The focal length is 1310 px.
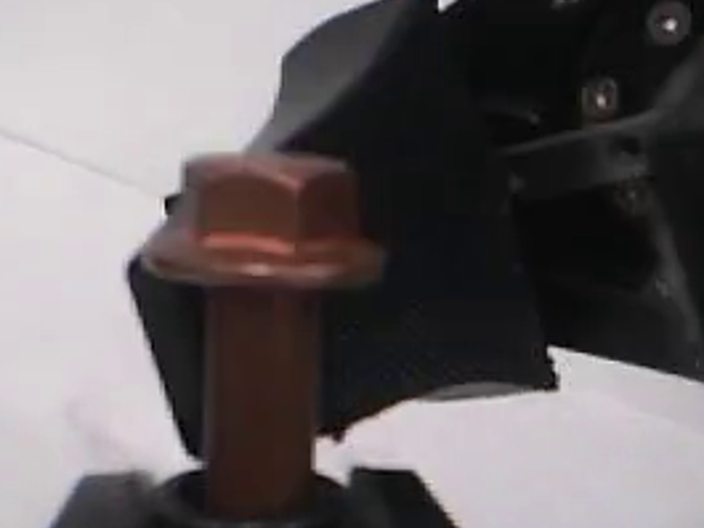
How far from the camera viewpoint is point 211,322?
112 mm

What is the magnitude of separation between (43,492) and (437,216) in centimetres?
34.0

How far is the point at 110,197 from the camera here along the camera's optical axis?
71.7 centimetres

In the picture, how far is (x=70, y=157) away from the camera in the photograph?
2.350 ft

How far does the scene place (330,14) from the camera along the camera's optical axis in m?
0.632

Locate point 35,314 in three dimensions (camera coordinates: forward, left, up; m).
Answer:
(0.597, 0.146, -0.024)

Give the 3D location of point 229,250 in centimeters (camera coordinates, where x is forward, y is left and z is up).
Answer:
(11.0, 1.0, 0.1)

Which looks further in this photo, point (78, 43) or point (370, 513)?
point (78, 43)

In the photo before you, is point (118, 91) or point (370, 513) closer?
point (370, 513)

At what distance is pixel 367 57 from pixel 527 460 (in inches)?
18.12

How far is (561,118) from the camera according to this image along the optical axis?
0.706 ft

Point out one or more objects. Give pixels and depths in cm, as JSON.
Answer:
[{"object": "copper bolt", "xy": [259, 340], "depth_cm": 11.0}]

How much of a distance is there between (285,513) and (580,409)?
59.8cm

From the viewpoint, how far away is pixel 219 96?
26.13 inches

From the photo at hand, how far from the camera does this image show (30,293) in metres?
0.610

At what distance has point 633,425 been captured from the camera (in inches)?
27.47

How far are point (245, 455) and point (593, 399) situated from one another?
2.019 ft
